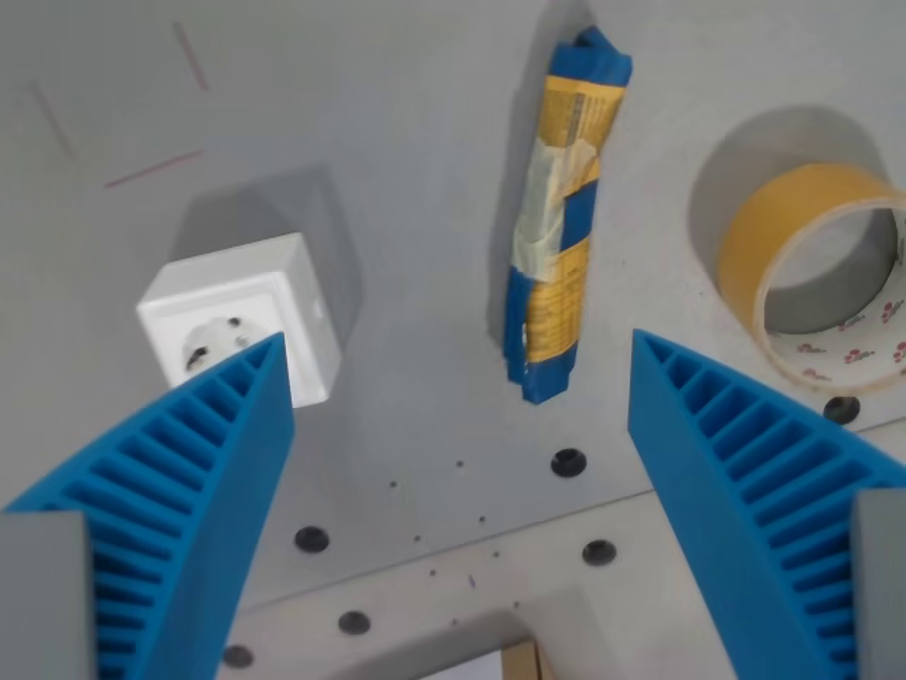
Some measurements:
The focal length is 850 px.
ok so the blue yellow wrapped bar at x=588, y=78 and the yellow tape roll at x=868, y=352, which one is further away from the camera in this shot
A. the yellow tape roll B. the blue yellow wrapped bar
A.
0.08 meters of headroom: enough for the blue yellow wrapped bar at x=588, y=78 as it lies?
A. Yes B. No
A.
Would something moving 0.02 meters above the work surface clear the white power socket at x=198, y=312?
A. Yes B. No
B.
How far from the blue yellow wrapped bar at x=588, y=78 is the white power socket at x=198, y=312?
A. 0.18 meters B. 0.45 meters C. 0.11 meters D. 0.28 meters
A.
